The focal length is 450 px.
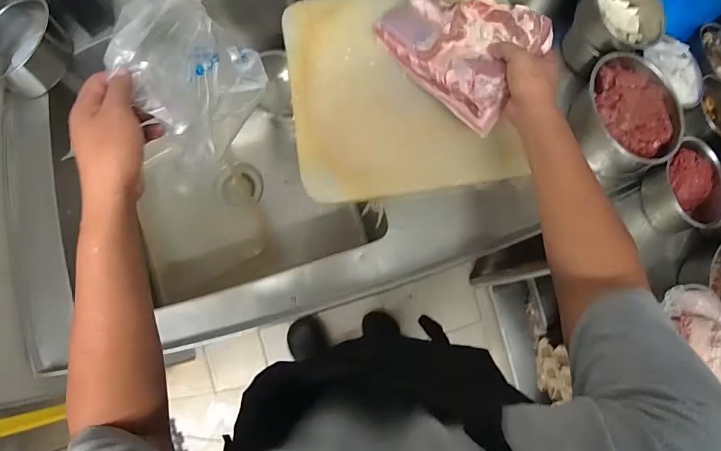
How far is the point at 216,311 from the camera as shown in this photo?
2.024 feet

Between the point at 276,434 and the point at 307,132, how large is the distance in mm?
434

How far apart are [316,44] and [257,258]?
18.95 inches

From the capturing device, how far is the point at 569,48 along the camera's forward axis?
66.4 cm

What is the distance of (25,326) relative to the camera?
56.8 centimetres

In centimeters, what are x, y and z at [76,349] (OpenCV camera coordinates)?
(-22.7, 10.6, 30.5)

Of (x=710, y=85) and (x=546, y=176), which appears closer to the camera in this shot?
(x=546, y=176)

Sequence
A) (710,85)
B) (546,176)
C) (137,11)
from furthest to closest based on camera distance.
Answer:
(710,85)
(546,176)
(137,11)

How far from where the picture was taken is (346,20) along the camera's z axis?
25.78 inches

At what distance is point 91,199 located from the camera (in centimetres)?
30.4

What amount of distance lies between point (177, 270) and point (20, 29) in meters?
0.613

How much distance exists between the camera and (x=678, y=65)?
0.579m

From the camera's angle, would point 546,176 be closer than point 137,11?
No

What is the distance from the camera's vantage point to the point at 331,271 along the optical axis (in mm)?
630

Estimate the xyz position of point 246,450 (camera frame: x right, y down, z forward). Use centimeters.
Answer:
(-7.2, 15.4, 27.1)

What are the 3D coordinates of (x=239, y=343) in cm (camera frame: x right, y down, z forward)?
(-36.2, 36.5, 131.8)

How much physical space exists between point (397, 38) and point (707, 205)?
56.6 centimetres

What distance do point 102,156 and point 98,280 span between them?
0.098 meters

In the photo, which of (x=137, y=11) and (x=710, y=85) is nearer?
(x=137, y=11)

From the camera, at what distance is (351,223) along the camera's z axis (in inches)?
38.01

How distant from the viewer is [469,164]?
2.072 ft

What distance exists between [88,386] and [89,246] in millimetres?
117

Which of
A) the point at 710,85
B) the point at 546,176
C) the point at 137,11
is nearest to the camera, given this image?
the point at 137,11
